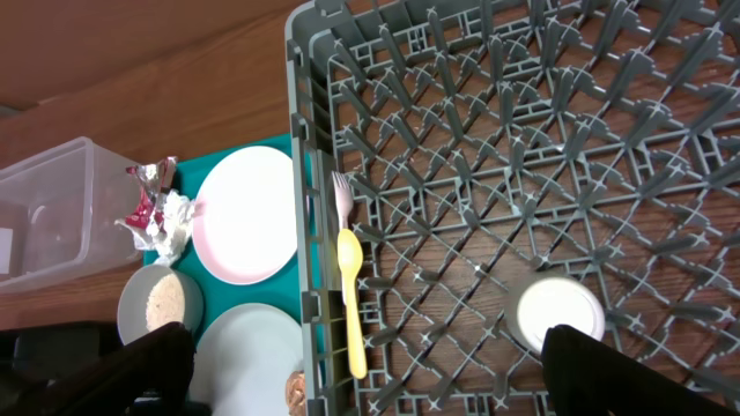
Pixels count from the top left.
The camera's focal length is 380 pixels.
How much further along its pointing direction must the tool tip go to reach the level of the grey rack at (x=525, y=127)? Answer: 32.4 cm
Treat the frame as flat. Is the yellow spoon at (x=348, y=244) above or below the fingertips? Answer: Above
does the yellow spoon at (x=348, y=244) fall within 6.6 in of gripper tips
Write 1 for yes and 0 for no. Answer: 0
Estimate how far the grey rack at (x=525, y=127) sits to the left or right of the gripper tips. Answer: Right: 16.6 cm
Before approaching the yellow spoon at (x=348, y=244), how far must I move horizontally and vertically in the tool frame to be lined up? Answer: Left: 2.1 cm; down: 13.2 cm
